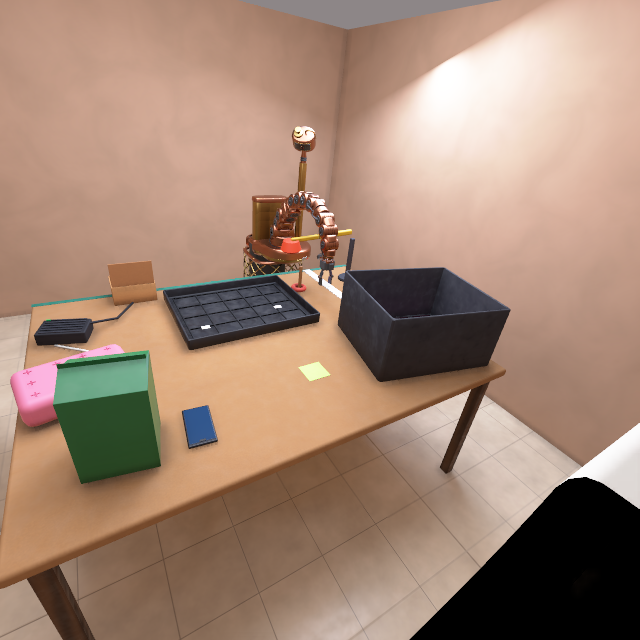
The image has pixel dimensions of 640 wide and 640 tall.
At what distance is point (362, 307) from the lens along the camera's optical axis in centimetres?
156.6

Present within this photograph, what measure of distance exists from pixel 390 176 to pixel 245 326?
207.9cm

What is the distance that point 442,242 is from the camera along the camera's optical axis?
274.2 cm

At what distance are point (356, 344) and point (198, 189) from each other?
2.353m

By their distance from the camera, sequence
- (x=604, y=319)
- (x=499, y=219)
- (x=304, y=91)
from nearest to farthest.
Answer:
(x=604, y=319), (x=499, y=219), (x=304, y=91)

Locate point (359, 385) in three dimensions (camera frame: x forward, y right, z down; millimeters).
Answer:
(1456, 160, 265)

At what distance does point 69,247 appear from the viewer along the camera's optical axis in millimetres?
2898

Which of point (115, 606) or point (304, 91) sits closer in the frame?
point (115, 606)

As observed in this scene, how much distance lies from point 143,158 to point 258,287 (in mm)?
1686

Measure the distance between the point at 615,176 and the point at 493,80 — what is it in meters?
0.953

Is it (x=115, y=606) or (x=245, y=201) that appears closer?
(x=115, y=606)

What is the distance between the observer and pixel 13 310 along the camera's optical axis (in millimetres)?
2904

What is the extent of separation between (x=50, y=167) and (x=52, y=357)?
1950 millimetres

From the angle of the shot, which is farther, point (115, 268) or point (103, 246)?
point (103, 246)

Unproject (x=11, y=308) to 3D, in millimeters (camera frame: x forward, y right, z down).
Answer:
(2891, -2481, -93)

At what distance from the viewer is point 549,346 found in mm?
2201

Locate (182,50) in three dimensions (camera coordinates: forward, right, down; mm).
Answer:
(2676, -1024, -2006)

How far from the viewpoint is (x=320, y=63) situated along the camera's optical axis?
10.562 ft

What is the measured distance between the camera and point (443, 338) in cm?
147.3

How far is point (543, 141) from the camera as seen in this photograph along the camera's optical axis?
6.647 ft

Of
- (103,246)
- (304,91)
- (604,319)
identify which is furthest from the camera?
(304,91)

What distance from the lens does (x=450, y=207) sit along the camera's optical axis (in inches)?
103.37

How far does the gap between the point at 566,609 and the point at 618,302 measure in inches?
86.09
